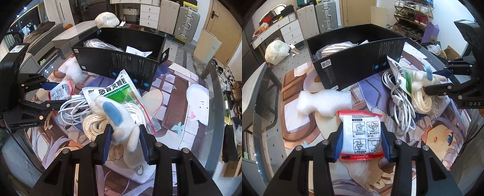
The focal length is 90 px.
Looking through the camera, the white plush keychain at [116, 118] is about 4.0 in away.
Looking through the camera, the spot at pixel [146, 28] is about 50.3 in away.
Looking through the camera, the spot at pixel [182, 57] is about 36.1 in away.
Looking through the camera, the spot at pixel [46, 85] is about 5.5 in away.
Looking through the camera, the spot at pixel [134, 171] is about 4.5 in away.
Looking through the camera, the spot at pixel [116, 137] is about 3.8 in away.
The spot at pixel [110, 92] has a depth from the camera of 5.5 in.
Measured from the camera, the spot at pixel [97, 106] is 4.6 in away.
